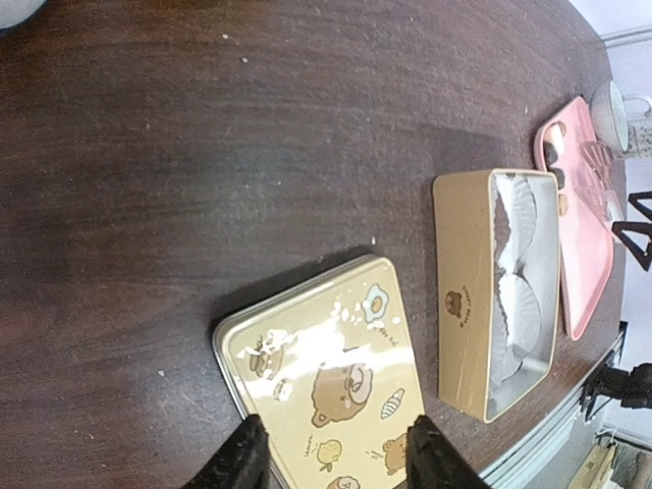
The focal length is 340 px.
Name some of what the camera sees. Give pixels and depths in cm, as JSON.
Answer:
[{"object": "lid", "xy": [326, 376], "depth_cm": 19.2}]

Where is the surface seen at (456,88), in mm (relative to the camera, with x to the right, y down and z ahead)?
(101, -138, 250)

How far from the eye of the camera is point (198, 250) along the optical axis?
16.3cm

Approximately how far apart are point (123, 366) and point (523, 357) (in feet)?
1.099

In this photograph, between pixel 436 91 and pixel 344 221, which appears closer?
pixel 344 221

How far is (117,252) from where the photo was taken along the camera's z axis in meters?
0.143

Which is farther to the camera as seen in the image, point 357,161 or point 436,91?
point 436,91

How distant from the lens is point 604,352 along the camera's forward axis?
1.817ft

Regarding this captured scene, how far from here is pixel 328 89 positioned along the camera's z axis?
193 millimetres

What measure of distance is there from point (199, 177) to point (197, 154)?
0.040 feet

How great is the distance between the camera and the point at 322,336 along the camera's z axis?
0.620 feet

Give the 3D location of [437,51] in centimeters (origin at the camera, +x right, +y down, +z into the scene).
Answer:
(8.3, -16.5, 23.8)

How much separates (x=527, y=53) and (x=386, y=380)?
387 mm

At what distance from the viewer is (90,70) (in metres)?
0.124

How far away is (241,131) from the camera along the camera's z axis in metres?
0.169

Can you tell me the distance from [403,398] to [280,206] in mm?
157

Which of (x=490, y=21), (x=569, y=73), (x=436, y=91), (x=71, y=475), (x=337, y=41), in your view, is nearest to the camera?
(x=71, y=475)

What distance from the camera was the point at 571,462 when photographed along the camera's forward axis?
0.546 metres
